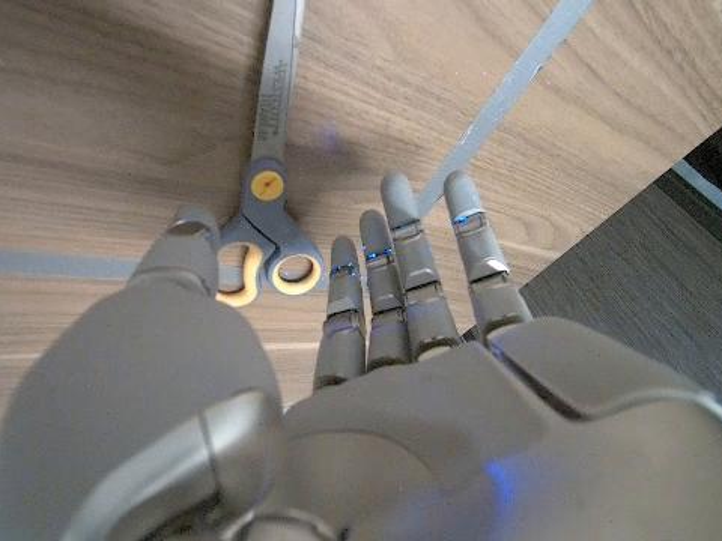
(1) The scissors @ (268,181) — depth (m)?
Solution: Around 0.161 m
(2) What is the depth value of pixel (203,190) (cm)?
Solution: Around 16.9 cm
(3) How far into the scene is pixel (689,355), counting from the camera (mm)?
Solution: Around 1170 mm
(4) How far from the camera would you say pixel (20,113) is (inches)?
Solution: Around 4.6 in
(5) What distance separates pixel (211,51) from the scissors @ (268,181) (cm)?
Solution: Around 5.2 cm
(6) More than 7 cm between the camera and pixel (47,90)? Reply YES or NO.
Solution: YES
